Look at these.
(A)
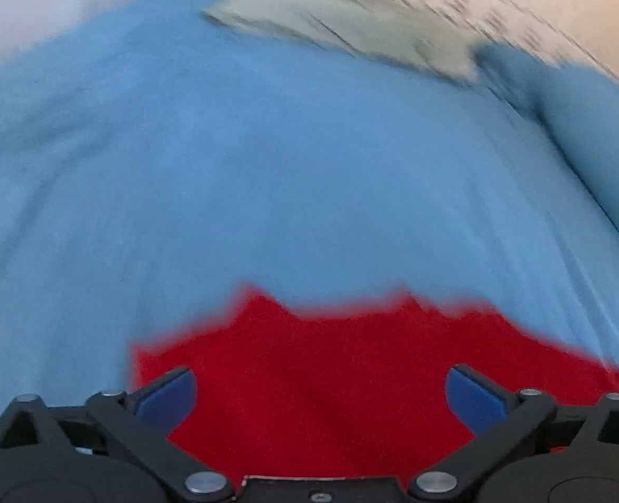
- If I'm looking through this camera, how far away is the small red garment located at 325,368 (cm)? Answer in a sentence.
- It's about 27 centimeters away.
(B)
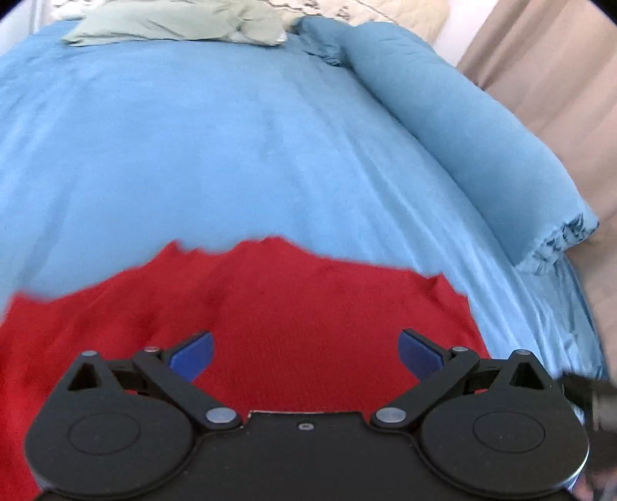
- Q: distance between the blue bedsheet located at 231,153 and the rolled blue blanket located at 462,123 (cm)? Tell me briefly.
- ~42 centimeters
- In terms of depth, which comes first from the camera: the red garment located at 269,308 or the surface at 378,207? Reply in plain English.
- The red garment located at 269,308, by the look of it.
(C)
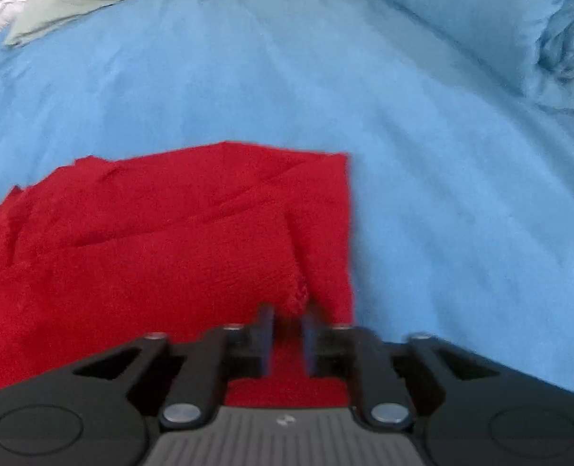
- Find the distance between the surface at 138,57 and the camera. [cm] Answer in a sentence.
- I'd estimate 40 centimeters.
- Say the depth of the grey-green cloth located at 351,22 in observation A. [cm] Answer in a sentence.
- That's 84 centimeters.
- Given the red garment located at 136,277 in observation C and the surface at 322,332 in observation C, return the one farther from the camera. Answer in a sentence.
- I'd go with the red garment located at 136,277 in observation C.
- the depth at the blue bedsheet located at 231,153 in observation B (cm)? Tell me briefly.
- Somewhere near 32 centimeters.
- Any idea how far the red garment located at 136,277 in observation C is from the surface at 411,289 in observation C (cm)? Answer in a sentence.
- I get 15 centimeters.
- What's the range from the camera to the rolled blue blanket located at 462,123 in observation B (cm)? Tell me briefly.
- 43 centimeters.
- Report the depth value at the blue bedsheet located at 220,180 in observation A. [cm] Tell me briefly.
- Around 40 centimeters.
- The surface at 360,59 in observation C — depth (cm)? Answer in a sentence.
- It's about 31 centimeters away.
